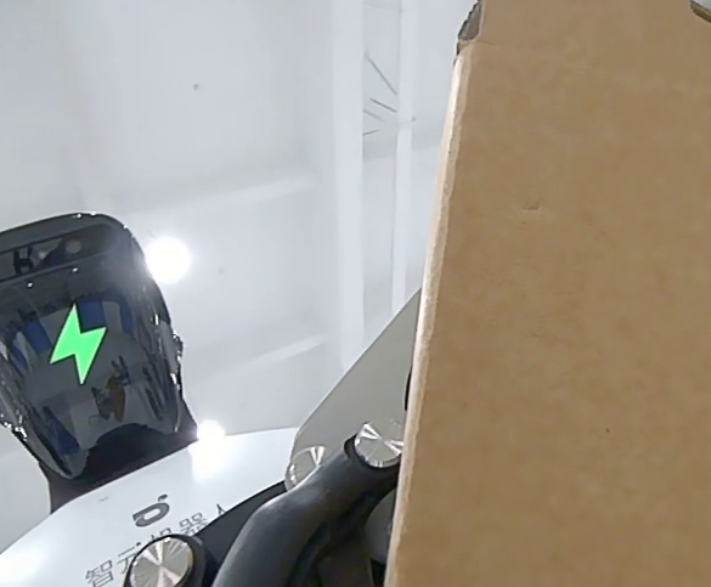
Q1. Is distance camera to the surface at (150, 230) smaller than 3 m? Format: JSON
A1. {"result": false}

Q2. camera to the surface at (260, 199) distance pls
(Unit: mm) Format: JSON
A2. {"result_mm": 3892}

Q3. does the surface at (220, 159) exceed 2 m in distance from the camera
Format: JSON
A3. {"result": true}

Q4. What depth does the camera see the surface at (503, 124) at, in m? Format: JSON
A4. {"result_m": 0.080}

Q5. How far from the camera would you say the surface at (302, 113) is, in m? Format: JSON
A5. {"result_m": 3.768}

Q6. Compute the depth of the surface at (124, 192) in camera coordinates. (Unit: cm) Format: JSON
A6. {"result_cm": 356.7}

